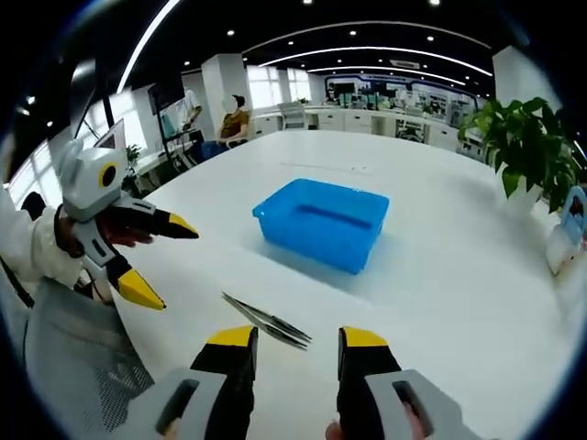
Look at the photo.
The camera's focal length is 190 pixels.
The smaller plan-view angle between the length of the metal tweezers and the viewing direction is 52 deg.
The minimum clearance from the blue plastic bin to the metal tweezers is 8.8 centimeters.
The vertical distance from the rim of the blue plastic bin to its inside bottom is 4.9 centimeters.
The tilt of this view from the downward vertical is 55 deg.
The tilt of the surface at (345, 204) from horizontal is 79 deg.
